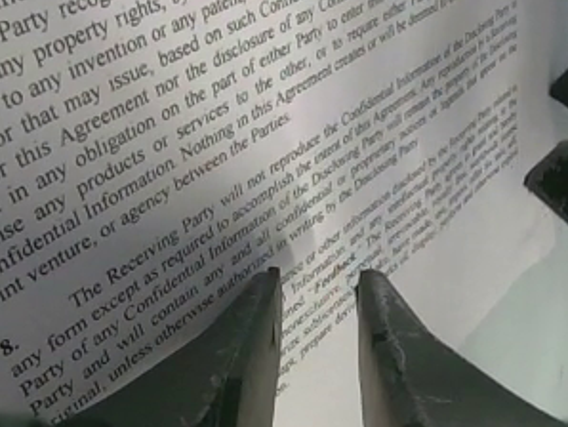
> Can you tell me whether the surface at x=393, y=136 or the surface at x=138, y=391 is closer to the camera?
surface at x=138, y=391
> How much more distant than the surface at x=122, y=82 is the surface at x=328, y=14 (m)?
0.030
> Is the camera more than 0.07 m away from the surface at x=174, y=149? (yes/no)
Yes.
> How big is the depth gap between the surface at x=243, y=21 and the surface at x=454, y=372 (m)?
0.039
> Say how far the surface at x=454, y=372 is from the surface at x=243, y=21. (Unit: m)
0.071
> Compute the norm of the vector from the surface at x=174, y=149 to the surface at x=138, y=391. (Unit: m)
0.049
